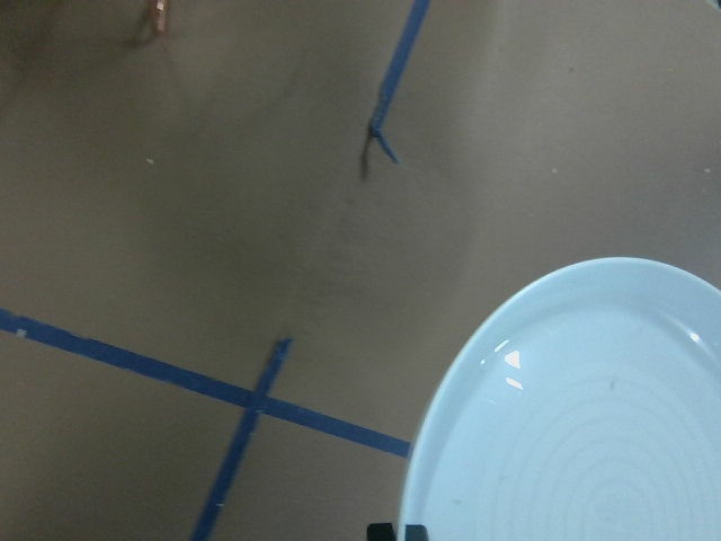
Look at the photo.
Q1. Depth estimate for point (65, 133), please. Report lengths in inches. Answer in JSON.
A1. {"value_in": 10.5}

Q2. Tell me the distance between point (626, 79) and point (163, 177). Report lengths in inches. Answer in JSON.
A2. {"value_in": 13.3}

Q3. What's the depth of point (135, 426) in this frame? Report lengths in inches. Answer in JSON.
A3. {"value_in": 10.9}

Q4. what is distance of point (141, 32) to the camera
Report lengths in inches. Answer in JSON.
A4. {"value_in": 11.0}

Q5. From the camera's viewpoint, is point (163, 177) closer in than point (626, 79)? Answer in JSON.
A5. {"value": true}

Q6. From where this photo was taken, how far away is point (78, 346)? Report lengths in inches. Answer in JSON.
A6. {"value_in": 10.6}

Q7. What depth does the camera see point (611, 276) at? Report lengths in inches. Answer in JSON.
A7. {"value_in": 7.4}

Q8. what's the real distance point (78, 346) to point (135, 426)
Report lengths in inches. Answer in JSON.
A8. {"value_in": 2.0}

